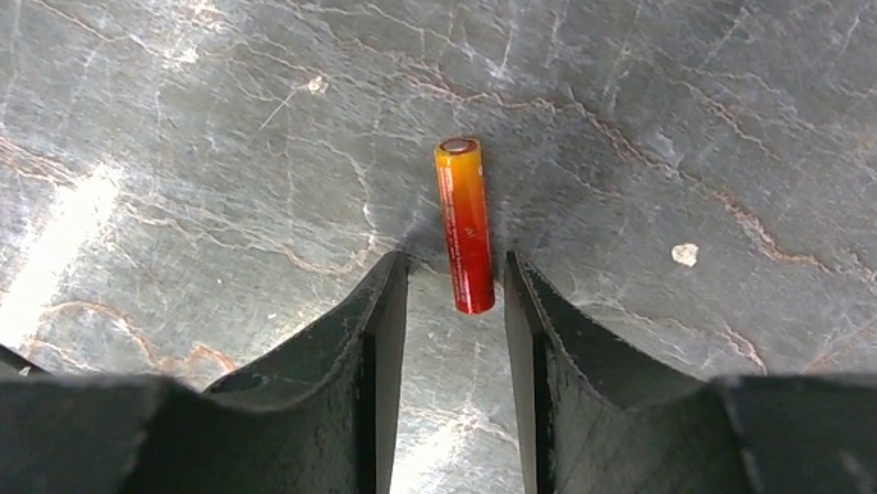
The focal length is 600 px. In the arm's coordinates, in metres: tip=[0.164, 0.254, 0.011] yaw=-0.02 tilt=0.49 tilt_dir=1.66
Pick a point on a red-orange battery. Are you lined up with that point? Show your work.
Red-orange battery: pixel (465, 226)
Going straight down, the gripper lands at: (452, 266)
Offset right in the picture ~ 0.004 m
Offset up in the picture ~ 0.013 m
Picture right, in the arm's axes = (cos(yaw), sin(yaw)) = (cos(-0.02), sin(-0.02)) = (1.000, -0.020)
Picture up, in the arm's axes = (-sin(yaw), cos(yaw)) = (0.020, 1.000)
Move = offset right * picture right + offset up * picture up = 0.004 * (1.000, -0.020) + 0.013 * (0.020, 1.000) = (0.004, 0.013) m
Goal = tip + move = (0.164, 0.254) + (0.004, 0.013) = (0.168, 0.267) m
Length of the move = sqrt(0.004**2 + 0.013**2) = 0.014 m
Lined up (within 0.02 m)? 0.014 < 0.02, so yes
